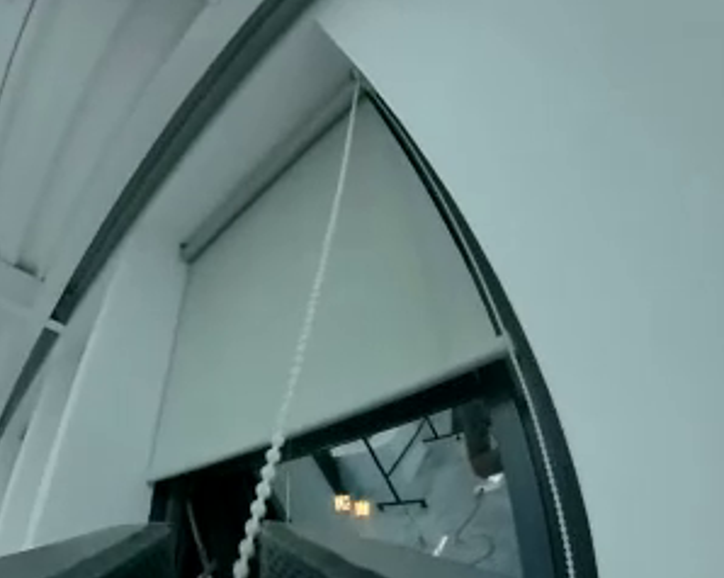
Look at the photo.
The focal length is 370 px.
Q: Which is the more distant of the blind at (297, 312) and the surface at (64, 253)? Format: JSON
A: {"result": "surface at (64, 253)"}
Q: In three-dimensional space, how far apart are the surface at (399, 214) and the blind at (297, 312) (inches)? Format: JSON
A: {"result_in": 9.4}
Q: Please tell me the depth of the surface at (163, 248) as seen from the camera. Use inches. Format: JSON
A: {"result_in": 42.5}
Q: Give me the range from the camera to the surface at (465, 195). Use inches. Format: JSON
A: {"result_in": 8.9}
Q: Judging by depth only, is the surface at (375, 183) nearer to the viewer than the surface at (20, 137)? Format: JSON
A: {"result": true}
